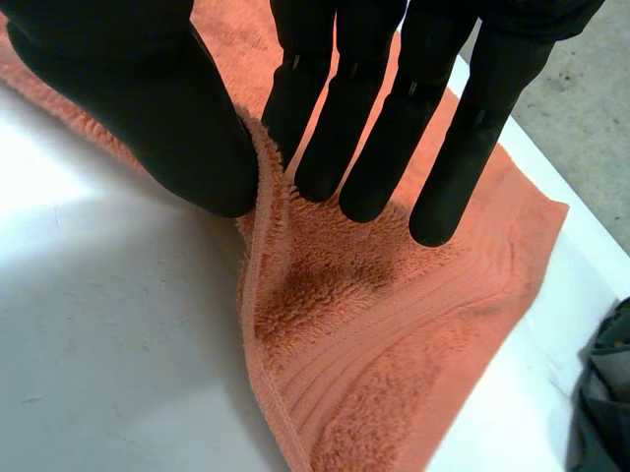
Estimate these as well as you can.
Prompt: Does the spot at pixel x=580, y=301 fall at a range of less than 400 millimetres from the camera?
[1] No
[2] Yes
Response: [2] Yes

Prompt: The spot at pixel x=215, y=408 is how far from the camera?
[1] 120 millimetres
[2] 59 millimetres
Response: [1] 120 millimetres

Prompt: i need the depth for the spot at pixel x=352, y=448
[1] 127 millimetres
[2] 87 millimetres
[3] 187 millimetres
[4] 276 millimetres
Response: [1] 127 millimetres

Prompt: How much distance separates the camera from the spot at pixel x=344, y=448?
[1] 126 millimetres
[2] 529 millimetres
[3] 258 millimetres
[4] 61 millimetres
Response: [1] 126 millimetres

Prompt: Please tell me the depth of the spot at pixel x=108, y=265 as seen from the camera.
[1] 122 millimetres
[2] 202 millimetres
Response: [1] 122 millimetres

